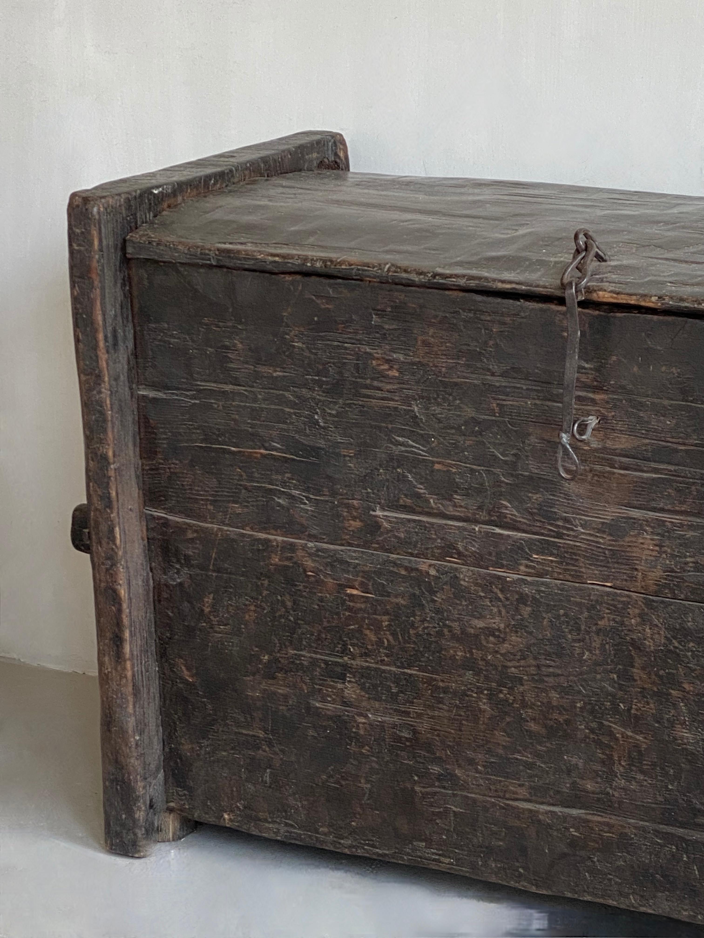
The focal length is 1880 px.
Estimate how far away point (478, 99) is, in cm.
245.6
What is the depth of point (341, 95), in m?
2.53
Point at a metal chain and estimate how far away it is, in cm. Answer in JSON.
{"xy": [573, 296], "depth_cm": 190.8}
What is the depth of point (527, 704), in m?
2.10
